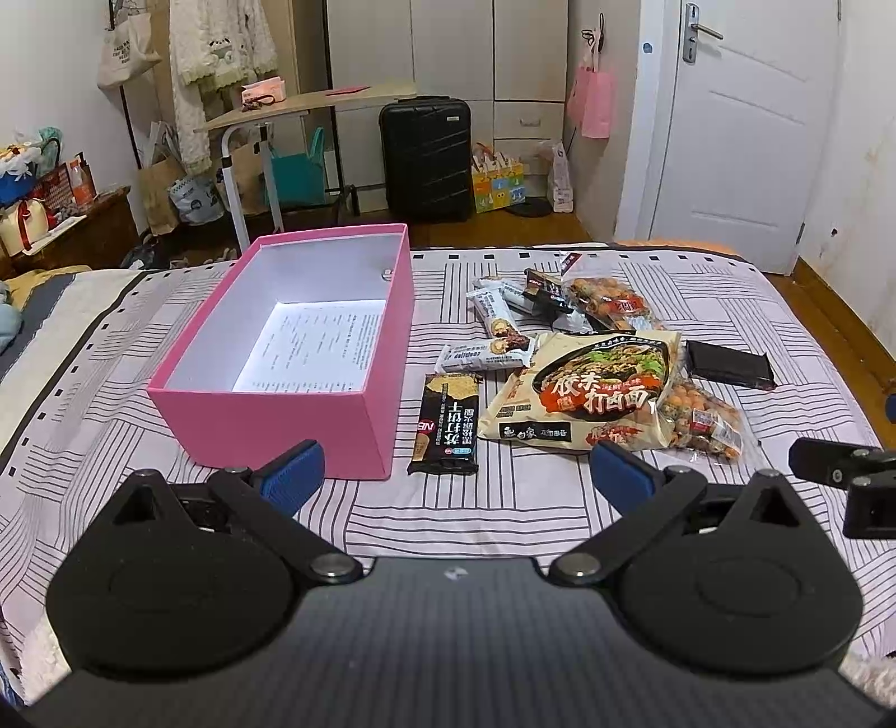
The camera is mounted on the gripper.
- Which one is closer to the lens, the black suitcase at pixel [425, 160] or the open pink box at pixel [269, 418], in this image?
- The open pink box.
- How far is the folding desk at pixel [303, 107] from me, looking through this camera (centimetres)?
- 85.5 cm.
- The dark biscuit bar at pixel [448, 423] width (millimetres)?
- 52 mm.
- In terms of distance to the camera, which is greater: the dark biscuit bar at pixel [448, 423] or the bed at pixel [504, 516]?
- The dark biscuit bar.
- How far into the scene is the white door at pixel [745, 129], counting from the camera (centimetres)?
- 109.6 cm.
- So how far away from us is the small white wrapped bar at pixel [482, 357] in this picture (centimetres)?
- 41.4 cm.
